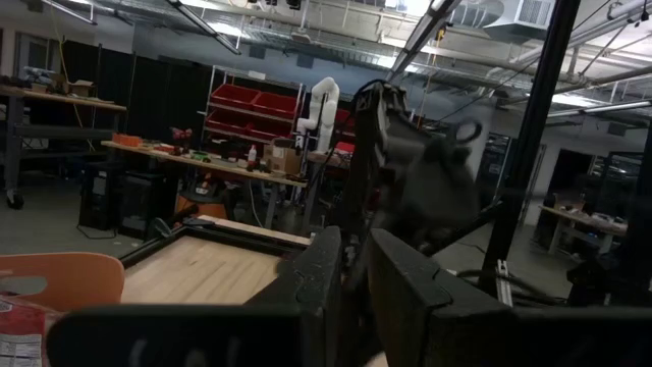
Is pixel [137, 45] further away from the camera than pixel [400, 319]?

yes

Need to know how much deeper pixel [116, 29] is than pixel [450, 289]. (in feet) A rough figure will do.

15

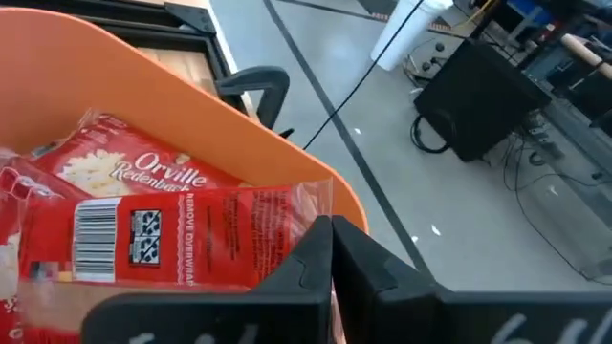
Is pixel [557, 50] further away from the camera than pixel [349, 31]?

no

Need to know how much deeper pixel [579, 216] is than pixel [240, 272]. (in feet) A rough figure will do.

7

